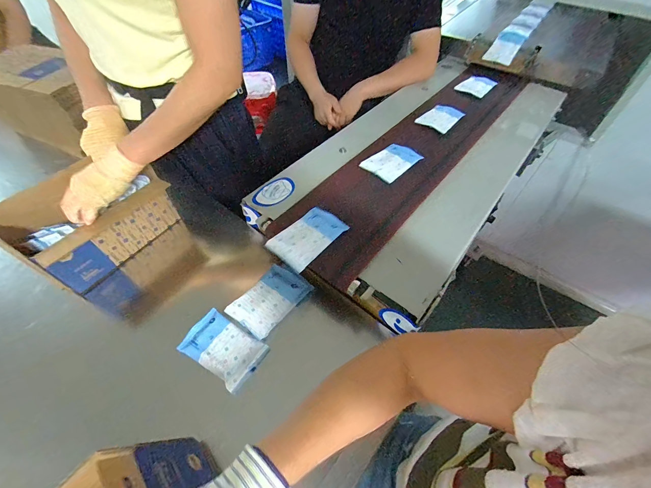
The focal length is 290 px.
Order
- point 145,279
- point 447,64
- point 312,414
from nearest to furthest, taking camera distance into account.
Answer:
point 312,414 → point 145,279 → point 447,64

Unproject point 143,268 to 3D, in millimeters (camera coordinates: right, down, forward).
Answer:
(-408, 56, 658)

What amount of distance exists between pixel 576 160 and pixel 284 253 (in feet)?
3.944

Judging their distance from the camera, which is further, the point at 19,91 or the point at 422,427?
the point at 19,91

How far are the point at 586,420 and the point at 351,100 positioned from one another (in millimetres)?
970

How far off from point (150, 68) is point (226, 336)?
47.9cm

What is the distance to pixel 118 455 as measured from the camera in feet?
0.937

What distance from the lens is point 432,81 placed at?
92.7 cm

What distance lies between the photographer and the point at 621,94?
0.832 metres

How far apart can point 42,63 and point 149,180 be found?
1.819 feet

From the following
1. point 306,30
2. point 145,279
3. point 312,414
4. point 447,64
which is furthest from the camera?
point 306,30

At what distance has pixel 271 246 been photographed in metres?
0.524

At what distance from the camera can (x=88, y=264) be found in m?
0.553

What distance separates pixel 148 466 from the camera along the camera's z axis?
0.307 m

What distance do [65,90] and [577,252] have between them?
6.409 ft

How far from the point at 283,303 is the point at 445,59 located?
0.922 meters

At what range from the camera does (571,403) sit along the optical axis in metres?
0.176

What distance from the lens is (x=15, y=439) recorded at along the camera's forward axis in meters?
1.081

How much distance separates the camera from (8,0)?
1.151 metres

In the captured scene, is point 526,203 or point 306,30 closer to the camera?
point 306,30

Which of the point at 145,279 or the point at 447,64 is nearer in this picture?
the point at 145,279

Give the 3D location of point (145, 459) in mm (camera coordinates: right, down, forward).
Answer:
(-190, 227, 310)

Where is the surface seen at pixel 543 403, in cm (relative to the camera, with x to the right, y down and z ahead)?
(14.0, 10.3, 19.0)
